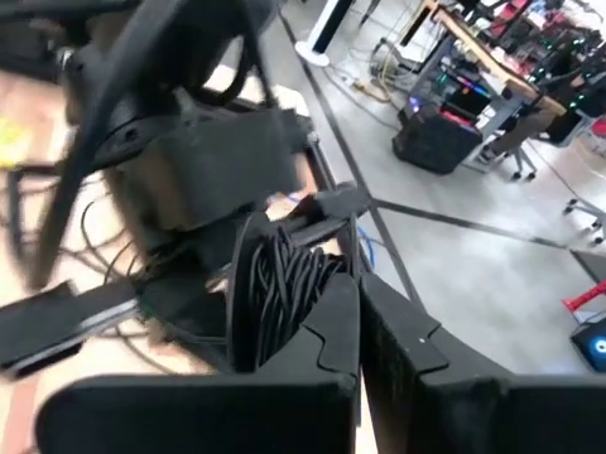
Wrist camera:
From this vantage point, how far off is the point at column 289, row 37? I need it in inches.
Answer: 129.2 in.
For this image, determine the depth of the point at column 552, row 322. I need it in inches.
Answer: 91.5 in.
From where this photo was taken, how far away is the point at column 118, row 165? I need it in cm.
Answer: 17.5 cm.
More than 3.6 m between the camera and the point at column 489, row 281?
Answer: No.
